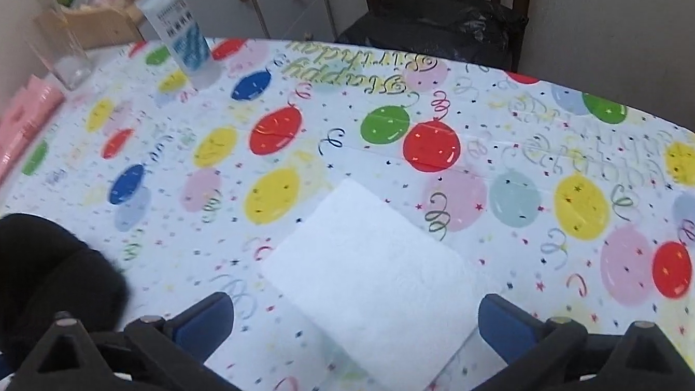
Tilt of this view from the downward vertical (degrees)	35
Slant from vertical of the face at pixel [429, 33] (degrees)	84
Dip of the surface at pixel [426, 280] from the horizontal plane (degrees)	1
